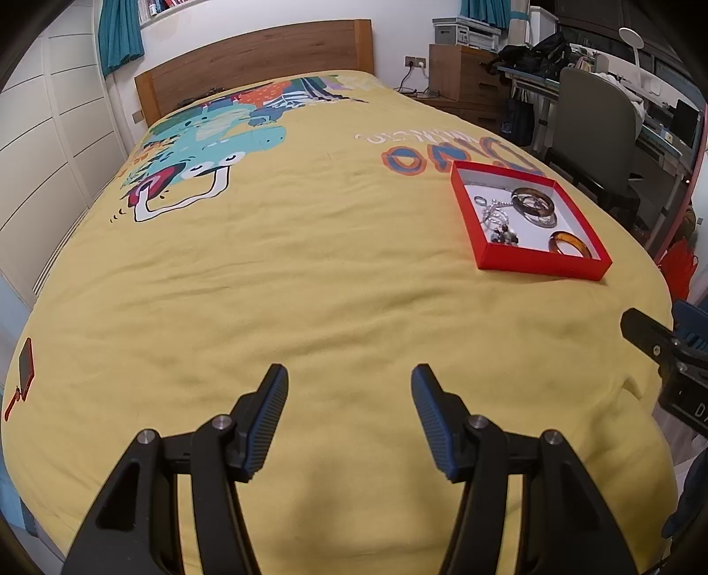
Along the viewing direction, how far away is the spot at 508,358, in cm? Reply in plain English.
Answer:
The depth of the spot at 508,358 is 19.7 cm.
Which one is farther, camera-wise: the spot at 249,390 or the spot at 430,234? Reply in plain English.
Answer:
Of the spot at 249,390 and the spot at 430,234, the one sitting further away is the spot at 430,234.
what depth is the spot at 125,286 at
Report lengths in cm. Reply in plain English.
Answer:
Looking through the camera, the spot at 125,286 is about 29.6 cm away.
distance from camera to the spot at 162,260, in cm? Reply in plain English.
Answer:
The spot at 162,260 has a depth from the camera of 32.0 cm.
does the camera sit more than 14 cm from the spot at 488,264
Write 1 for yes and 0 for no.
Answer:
1
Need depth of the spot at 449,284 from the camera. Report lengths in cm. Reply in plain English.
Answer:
The spot at 449,284 appears at a camera distance of 25.7 cm.
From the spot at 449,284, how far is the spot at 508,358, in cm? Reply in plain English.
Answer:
The distance separating the spot at 449,284 and the spot at 508,358 is roughly 9.5 cm.
